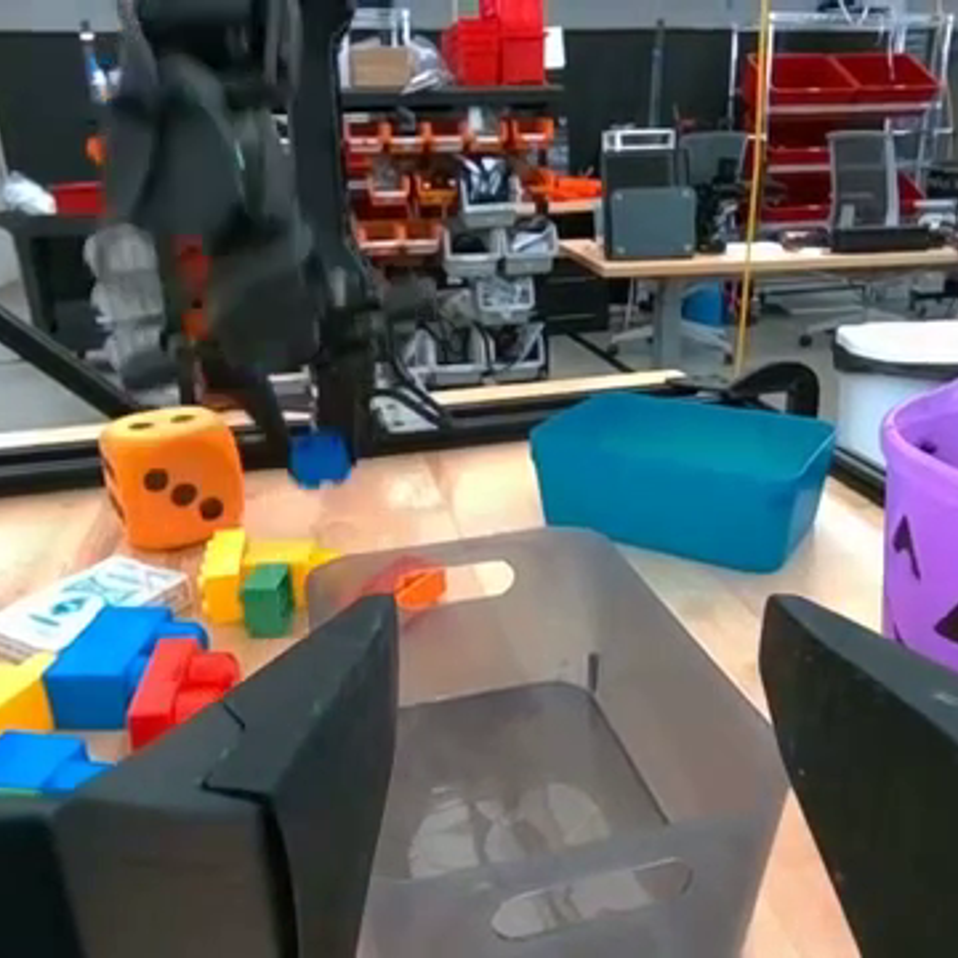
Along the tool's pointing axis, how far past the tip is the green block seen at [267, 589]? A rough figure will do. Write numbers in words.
Thirty-two centimetres.
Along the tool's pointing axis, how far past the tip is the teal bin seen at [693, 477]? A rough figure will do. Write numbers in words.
Forty centimetres.
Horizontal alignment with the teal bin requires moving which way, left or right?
Right.
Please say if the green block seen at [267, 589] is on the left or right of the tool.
Left.
